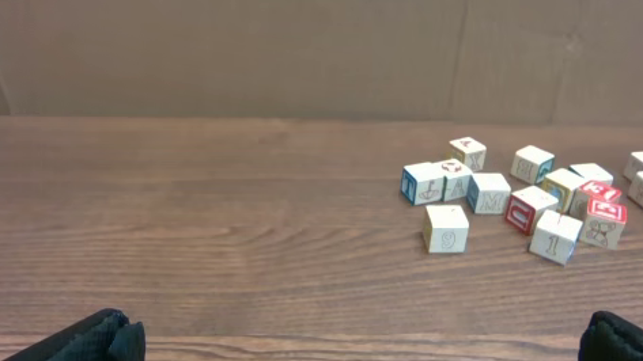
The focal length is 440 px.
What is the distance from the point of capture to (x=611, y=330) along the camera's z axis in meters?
0.079

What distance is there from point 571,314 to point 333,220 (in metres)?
0.208

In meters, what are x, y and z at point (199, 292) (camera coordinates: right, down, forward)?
(-0.091, 0.084, 0.336)

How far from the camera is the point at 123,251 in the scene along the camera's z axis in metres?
0.378

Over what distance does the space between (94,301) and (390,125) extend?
1.339 feet

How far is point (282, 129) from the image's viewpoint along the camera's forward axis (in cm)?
59.1

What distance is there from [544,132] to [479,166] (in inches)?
6.66

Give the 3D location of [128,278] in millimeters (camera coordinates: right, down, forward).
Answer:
(-149, 76, 350)

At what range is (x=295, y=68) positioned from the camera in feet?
1.926

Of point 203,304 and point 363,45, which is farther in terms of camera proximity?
point 363,45

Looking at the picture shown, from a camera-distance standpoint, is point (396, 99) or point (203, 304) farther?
point (396, 99)

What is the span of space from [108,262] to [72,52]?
35.8 centimetres

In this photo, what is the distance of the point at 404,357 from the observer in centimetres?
28.2

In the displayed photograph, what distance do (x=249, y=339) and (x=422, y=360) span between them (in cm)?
11.4

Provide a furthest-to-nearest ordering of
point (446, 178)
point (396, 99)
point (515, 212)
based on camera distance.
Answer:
point (396, 99) > point (446, 178) > point (515, 212)

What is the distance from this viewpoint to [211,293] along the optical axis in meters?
0.334

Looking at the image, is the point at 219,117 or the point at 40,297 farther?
the point at 219,117

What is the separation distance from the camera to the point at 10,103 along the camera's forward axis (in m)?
0.636

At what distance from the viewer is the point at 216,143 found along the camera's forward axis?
55.5 cm

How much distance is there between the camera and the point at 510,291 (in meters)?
0.329

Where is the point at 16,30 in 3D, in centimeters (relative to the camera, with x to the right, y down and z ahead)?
(-38.8, -19.2, 58.1)

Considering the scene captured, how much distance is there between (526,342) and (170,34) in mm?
526

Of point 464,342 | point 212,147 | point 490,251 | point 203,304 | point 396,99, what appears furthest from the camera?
point 396,99
